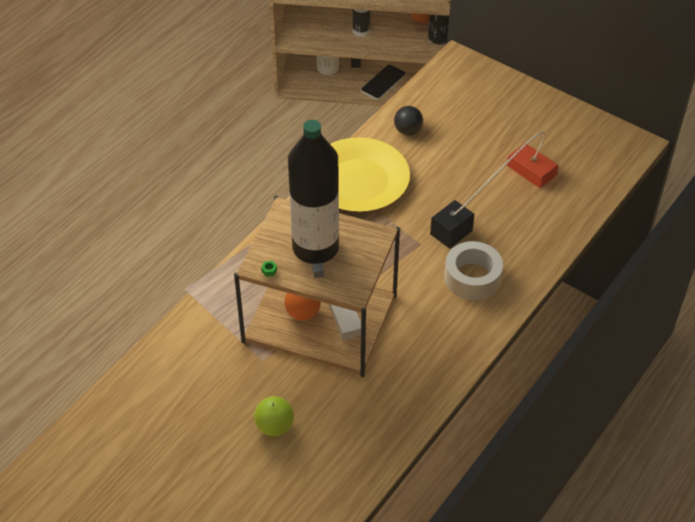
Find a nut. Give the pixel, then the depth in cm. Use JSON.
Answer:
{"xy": [267, 265], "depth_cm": 230.0}

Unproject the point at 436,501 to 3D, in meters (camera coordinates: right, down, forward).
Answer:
(0.209, 0.565, 2.943)

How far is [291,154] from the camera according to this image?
215.0 cm

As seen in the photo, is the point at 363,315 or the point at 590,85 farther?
the point at 590,85

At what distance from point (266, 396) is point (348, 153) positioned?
0.656 meters

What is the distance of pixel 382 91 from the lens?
3.819 meters

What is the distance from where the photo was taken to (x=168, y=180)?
11.823 ft

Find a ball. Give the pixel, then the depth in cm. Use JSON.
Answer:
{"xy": [408, 120], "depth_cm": 277.3}

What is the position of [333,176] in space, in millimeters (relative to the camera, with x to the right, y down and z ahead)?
(-24, -146, 2157)

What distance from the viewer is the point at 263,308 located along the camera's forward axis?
8.173ft

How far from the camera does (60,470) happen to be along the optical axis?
227.1cm

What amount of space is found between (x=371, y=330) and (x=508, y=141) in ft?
2.049

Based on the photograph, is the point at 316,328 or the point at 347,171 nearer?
the point at 316,328

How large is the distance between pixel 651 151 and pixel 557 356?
0.703m

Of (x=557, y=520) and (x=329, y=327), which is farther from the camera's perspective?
(x=557, y=520)

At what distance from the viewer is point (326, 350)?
242.6 centimetres

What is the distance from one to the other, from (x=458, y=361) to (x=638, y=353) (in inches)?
28.05

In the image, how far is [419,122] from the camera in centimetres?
278.3

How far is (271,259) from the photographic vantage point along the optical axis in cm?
231.9
